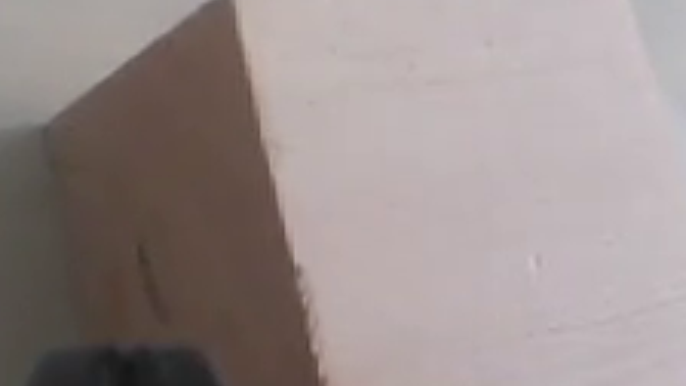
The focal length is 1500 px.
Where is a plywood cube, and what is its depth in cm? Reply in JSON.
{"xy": [396, 197], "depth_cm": 23.0}
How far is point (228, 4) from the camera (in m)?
0.231
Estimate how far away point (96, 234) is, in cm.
28.0
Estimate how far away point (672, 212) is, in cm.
25.3
